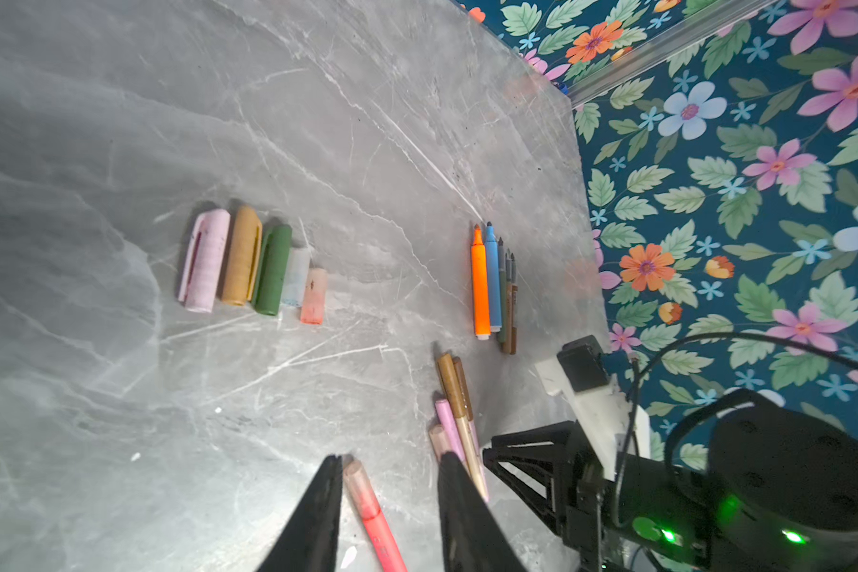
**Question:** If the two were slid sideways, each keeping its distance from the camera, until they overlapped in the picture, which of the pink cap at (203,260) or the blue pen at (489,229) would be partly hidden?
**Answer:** the blue pen

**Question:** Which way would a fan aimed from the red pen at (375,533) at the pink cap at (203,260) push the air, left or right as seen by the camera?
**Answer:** left

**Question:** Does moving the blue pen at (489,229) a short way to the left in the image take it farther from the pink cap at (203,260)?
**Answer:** no

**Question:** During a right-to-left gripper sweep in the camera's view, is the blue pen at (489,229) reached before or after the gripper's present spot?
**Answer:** before

